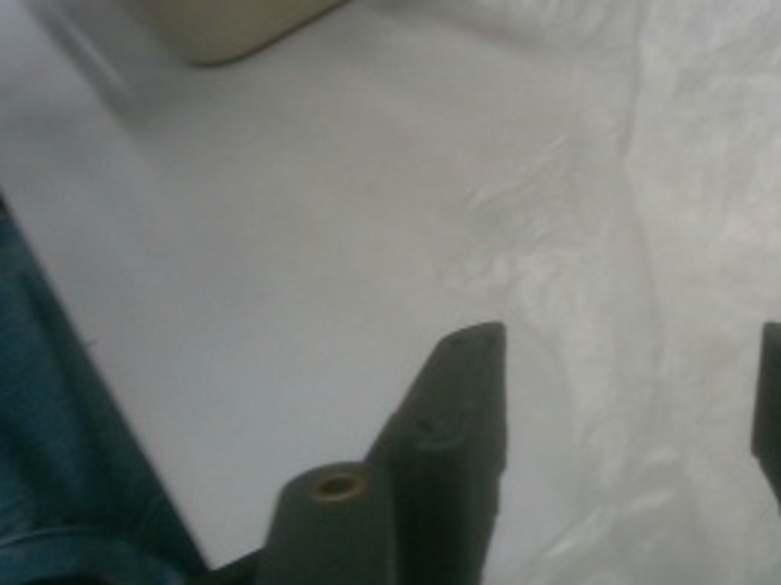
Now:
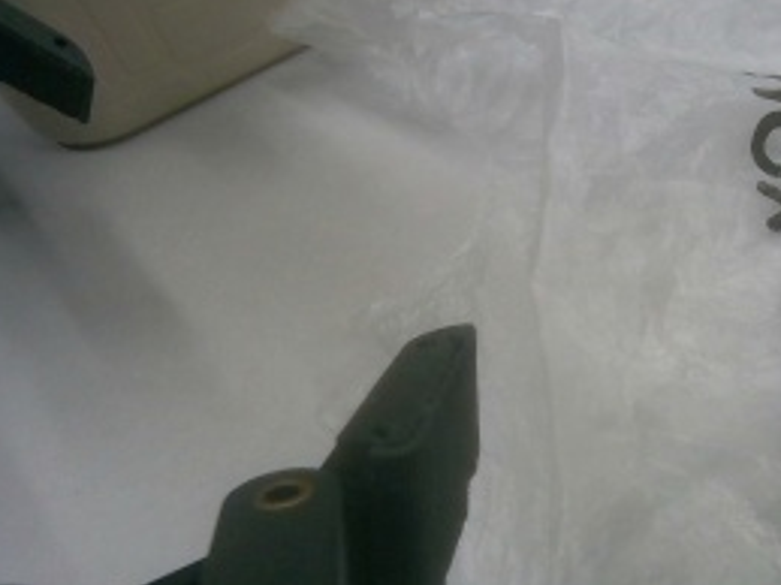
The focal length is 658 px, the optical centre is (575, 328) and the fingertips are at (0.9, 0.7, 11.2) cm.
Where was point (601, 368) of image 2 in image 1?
[689, 236]
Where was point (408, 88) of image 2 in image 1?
[500, 4]
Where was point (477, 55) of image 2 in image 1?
out of view
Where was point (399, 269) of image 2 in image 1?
[499, 163]
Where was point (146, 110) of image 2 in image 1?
[263, 30]
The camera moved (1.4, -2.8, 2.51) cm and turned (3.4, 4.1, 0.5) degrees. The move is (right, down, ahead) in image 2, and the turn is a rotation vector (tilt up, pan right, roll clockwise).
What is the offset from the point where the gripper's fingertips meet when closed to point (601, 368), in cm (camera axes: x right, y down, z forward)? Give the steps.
Same point in image 1: (689, 236)
Lens distortion: small
Corrected for the turn = (689, 236) rotated by (-3.4, -4.1, -0.5) degrees = (640, 275)
Parallax in y = 275 - 368 = -93 px
Pixels from centre = 275 - 328 = -53 px
Depth = (focal length * move down - pixels from centre * move ahead) / parallax = (658 * (-2.8) - (-53) * 2.51) / (-93) = (-1842.4 - (-133.03)) / (-93) = -1709.37 / (-93) = 18.4 cm
Right of the camera = (x - centre x) * depth / focal length = (601 - 575) * 18.4 / 658 = 0.7 cm
Down from the camera = (y - centre y) * depth / focal length = (368 - 328) * 18.4 / 658 = 1.1 cm
From the fingertips = (right, down, depth) - fingertips = (0.7, 1.1, 18.4) - (0.9, 0.7, 11.2) = (-0.2, 0.4, 7.2) cm
If I closed now, would that point be between the fingertips? no
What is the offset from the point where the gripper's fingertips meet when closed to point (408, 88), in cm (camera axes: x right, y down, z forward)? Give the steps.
Same point in image 1: (500, 4)
Lens distortion: small
Corrected for the turn = (500, 4) rotated by (-3.4, -4.1, -0.5) degrees = (452, 49)
Parallax in x = 452 - 408 = 44 px
Pixels from centre = 452 - 575 = -123 px
Depth = (focal length * move right - pixels from centre * move ahead) / parallax = (658 * 1.4 - (-123) * 2.51) / 44 = (921.2 - (-308.73)) / 44 = 1229.93 / 44 = 28.0 cm
Right of the camera = (x - centre x) * depth / focal length = (408 - 575) * 28.0 / 658 = -7.1 cm
Down from the camera = (y - centre y) * depth / focal length = (88 - 328) * 28.0 / 658 = -10.2 cm
From the fingertips = (right, down, depth) - fingertips = (-7.1, -10.2, 28.0) - (0.9, 0.7, 11.2) = (-8.0, -10.9, 16.8) cm
If I closed now, would that point be between the fingertips? no
